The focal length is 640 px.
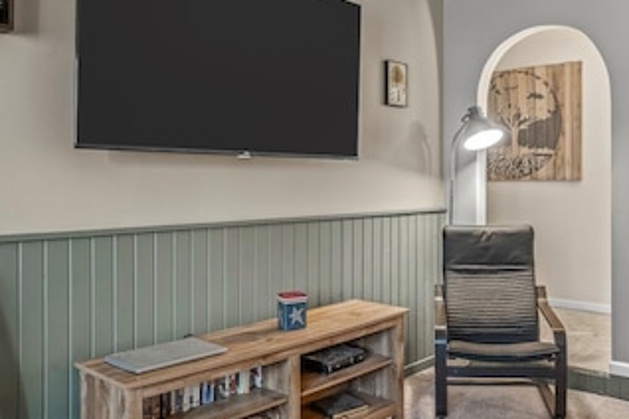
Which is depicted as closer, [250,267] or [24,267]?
[24,267]

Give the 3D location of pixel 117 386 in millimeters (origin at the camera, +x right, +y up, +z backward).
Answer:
(-602, -553, -2128)

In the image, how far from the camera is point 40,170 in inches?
92.5

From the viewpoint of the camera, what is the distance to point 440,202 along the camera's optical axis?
3976 millimetres

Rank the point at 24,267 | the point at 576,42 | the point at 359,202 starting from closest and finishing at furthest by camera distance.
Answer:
the point at 24,267 < the point at 359,202 < the point at 576,42

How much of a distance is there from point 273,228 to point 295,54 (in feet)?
2.66

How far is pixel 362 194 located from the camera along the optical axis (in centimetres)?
348

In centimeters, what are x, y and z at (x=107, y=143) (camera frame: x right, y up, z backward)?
(-71, 24, -235)

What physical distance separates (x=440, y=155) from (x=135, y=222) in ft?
6.76

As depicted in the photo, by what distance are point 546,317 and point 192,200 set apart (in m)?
1.78

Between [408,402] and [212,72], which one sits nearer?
[212,72]

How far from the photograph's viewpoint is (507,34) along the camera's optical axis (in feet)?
12.0

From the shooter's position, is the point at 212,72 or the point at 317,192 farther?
the point at 317,192

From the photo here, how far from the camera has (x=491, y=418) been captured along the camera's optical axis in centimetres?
300

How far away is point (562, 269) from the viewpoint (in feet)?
16.4

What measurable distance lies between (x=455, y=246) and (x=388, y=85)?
3.21ft

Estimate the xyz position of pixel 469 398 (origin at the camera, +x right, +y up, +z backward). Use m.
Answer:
(0.82, -0.99, -3.28)

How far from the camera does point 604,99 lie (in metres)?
4.64

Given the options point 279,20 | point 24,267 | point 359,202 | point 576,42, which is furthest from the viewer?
point 576,42

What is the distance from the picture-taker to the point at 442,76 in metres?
3.96

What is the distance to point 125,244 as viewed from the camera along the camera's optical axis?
254cm

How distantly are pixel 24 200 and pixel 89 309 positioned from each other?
1.46 feet

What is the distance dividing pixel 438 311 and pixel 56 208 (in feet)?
5.89
